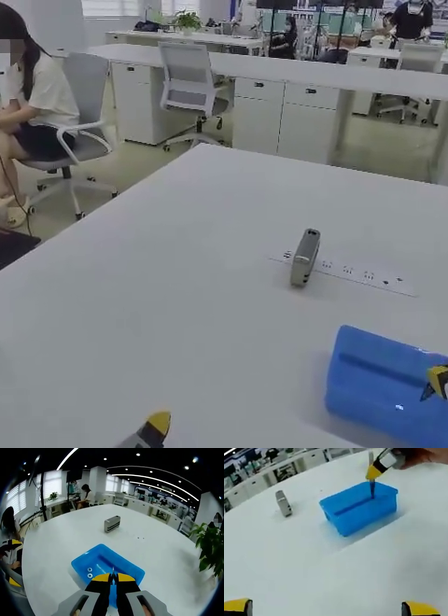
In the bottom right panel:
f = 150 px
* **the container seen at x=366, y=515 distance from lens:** 315 millimeters
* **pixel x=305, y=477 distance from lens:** 845 millimeters
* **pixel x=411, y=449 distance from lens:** 208 millimeters
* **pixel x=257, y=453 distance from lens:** 4221 millimeters
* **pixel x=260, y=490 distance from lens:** 2334 millimeters
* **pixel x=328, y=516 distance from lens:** 351 millimeters
